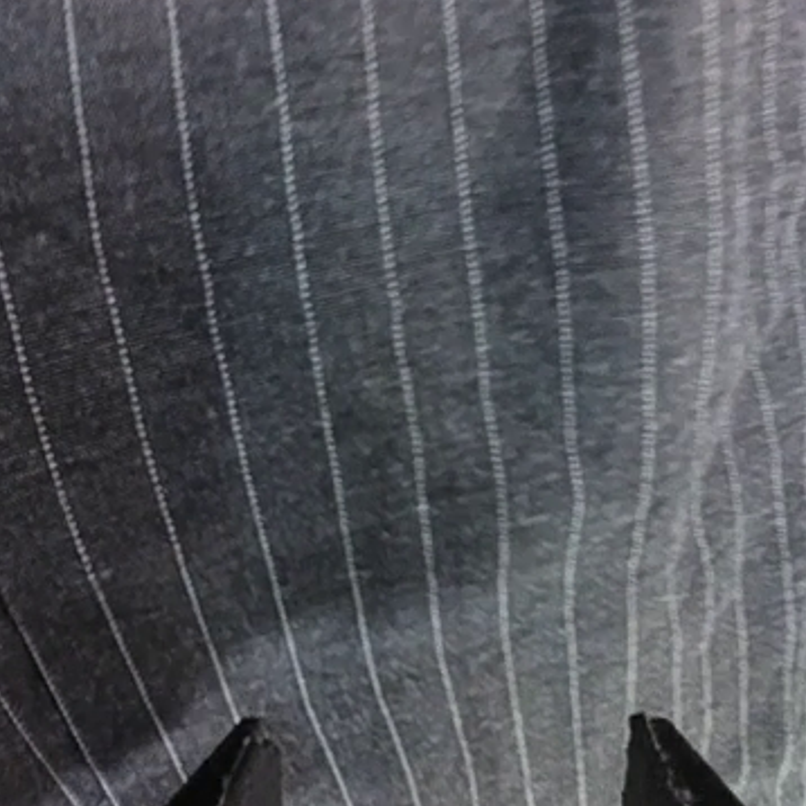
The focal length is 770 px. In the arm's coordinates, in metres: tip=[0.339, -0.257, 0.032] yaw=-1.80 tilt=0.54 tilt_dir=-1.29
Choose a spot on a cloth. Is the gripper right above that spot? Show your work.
Cloth: at (437, 307)
Going straight down, the gripper lands at: (390, 675)
Error right in the image ≈ 0.007 m
Error up in the image ≈ 0.057 m
Image right, in the arm's axes = (cos(yaw), sin(yaw)) = (cos(-1.80), sin(-1.80)) = (-0.227, -0.974)
Image up, in the arm's axes = (-sin(yaw), cos(yaw)) = (0.974, -0.227)
Move = error right · image right + error up · image up = 0.007 · (-0.227, -0.974) + 0.057 · (0.974, -0.227) = (0.054, -0.020) m
Goal = tip + move = (0.339, -0.257) + (0.054, -0.020) = (0.393, -0.277) m
Distance to move = √(0.054² + (-0.020)²) = 0.058 m
Lined up (within 0.02 m)? 0.058 ≥ 0.02, so no
